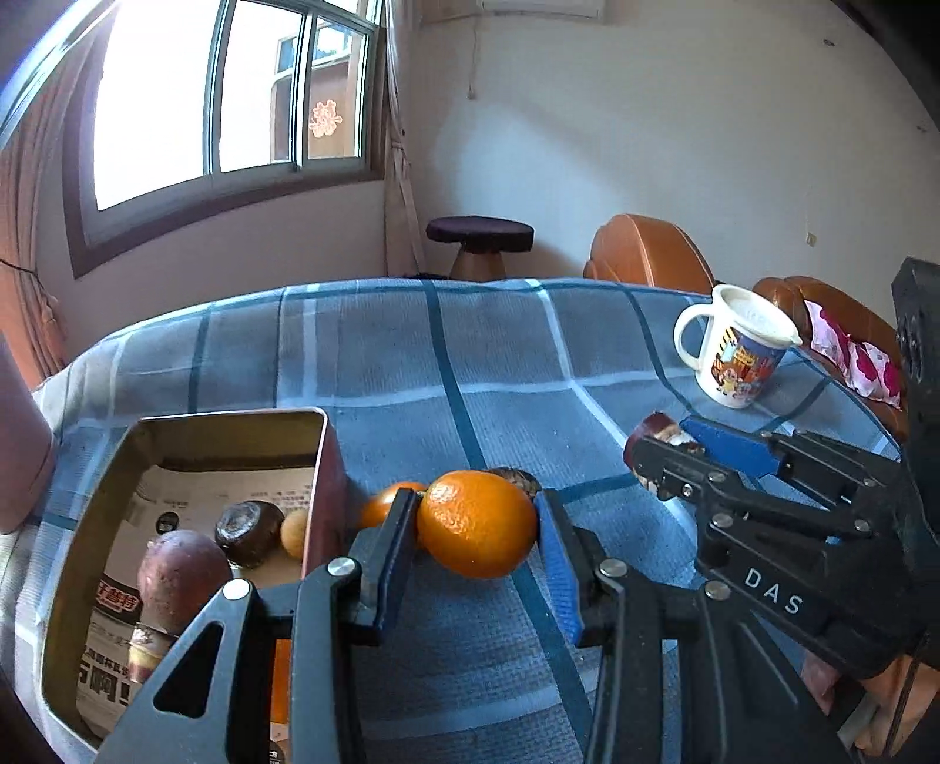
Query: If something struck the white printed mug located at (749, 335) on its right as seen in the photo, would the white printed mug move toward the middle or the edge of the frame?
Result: The middle
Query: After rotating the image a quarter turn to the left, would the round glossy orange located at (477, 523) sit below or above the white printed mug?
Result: Below
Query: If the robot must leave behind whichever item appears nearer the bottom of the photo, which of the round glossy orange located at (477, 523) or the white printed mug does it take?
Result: The white printed mug
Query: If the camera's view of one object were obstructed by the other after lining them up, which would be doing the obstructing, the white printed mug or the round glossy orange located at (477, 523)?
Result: The round glossy orange
